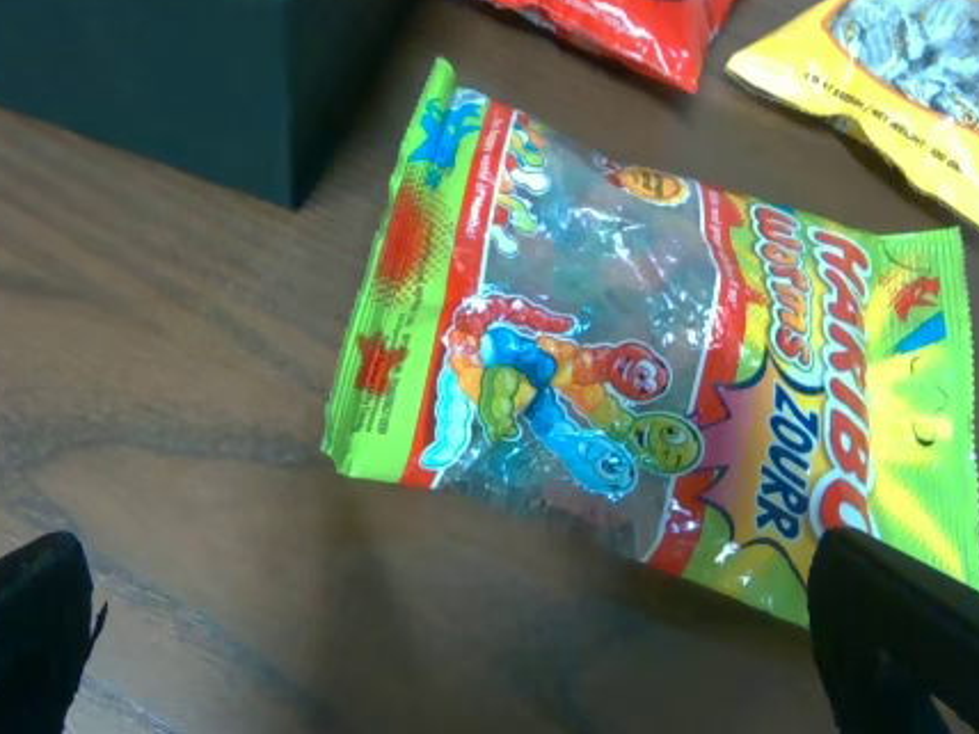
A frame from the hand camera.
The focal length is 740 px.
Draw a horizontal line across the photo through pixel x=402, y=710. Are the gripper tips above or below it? above
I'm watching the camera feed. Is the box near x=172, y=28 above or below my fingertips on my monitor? above
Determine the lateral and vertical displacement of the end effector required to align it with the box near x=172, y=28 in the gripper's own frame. left: 6.5 cm and up: 6.1 cm
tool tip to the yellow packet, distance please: approximately 29.4 cm
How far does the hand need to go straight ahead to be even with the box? approximately 12.1 cm
